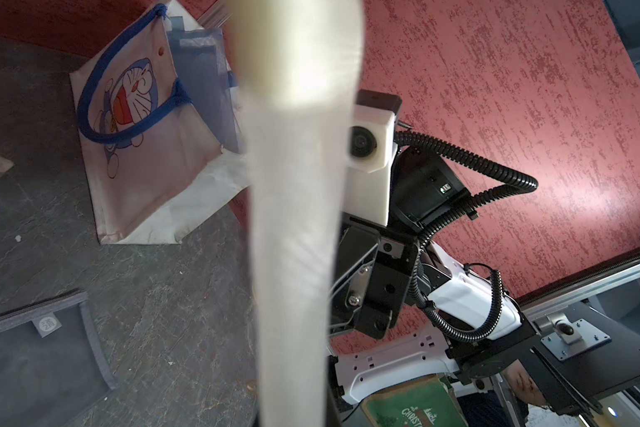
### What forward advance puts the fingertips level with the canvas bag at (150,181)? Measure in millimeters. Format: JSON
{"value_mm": 292}

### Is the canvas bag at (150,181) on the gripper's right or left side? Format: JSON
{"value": "left"}

